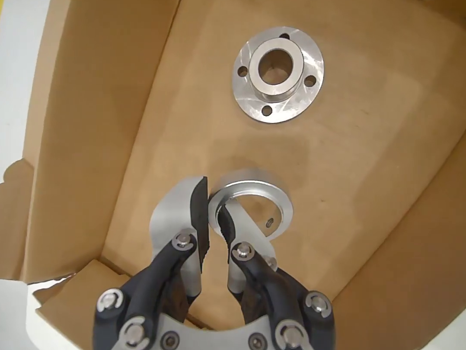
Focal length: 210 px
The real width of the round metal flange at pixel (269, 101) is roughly 0.055 m.
